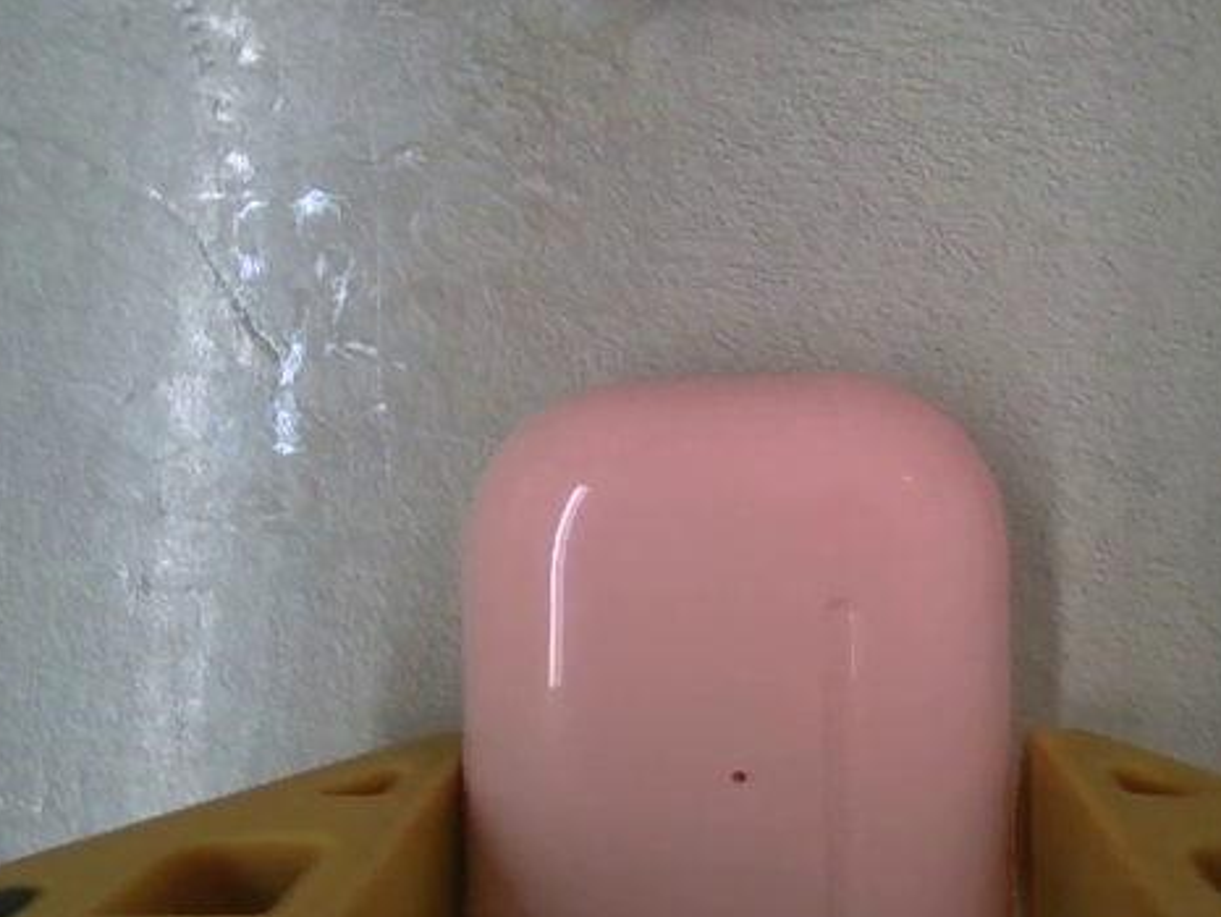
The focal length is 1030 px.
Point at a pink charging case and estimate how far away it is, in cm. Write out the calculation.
Location: (740, 748)
Edge pixels: (467, 710), (1010, 710)
Size in pixels = 1010 - 467 = 543 px
Actual size: about 4.4 cm
Distance = focal length * actual size / size in pixels = 1030 * 4.4 / 543 = 8.3 cm
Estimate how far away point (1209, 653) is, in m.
0.10
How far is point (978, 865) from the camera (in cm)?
8.0
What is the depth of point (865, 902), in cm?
7.7
